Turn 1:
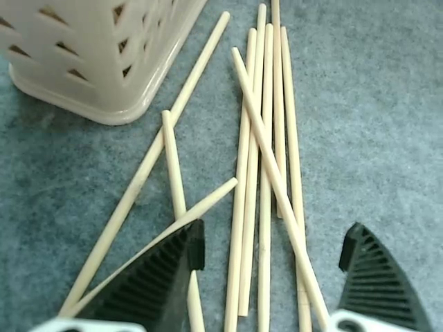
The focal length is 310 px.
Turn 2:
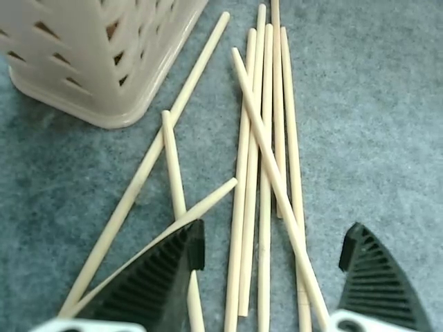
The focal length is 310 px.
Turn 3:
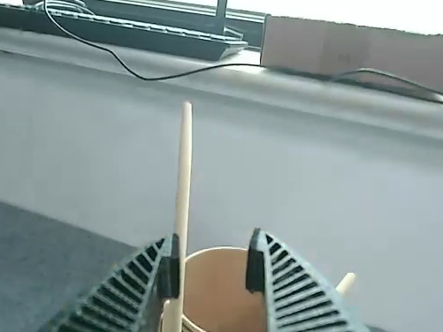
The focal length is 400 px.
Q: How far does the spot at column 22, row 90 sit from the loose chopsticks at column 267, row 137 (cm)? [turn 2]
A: About 14.2 centimeters.
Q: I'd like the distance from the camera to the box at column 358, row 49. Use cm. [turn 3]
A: It's 38.7 centimeters away.
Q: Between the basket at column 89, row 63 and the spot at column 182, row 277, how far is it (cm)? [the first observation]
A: The distance is about 10.4 centimeters.
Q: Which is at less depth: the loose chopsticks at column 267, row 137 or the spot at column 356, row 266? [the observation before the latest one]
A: The spot at column 356, row 266 is nearer the lens.
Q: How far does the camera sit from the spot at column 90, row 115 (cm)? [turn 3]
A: That's 55.2 centimeters.
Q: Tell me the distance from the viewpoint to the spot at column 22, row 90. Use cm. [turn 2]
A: Around 17.5 centimeters.
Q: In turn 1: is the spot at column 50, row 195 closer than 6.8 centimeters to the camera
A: No.
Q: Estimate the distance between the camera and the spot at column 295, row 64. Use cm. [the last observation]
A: Maybe 41.7 centimeters.
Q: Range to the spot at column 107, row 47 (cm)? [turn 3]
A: About 50.5 centimeters from the camera.
